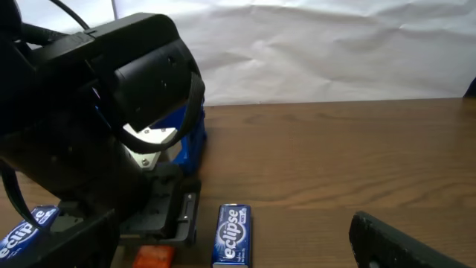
What movement along the gripper's own three axes takes its tips to the blue mint box at 232,249, in centimetres? Return JSON. Use signs: + is left and up and forward.
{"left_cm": 0.6, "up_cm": -14.3, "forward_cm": 8.8}

What movement along the gripper's own three axes takes its tips to the blue pack at 25,234, in centimetres? Return JSON. Positive means left and up and forward.
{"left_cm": 24.3, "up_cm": -15.6, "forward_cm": 11.2}

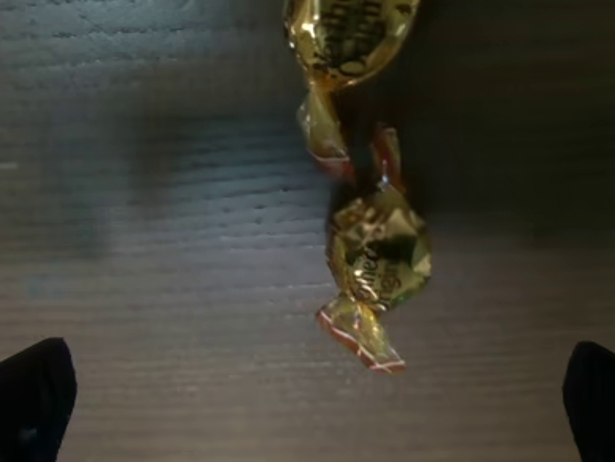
What movement along the gripper's own three axes takes its tips to the gold foil-wrapped candy at 378,246, in centimetres? Return JSON. Count left and up and forward as positive.
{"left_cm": -1.0, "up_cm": 1.3, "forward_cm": 1.3}

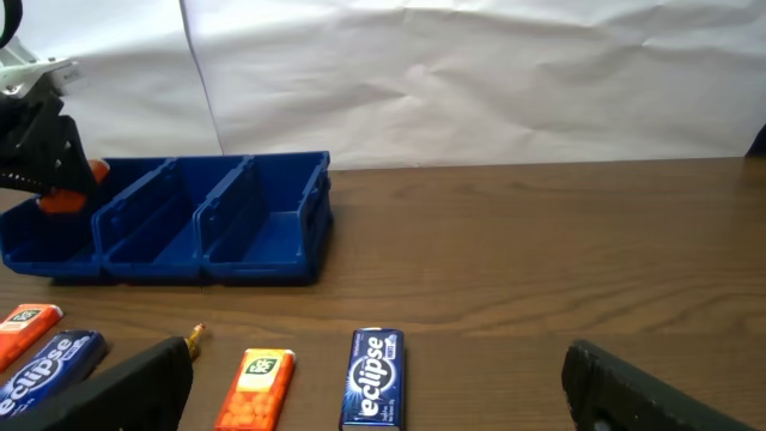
What movement along the gripper's own three axes takes its tips to the blue pack at 374,400, in centimetres? Return JSON. Positive means left and up and forward.
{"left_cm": 0.6, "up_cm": -14.3, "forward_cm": 8.9}

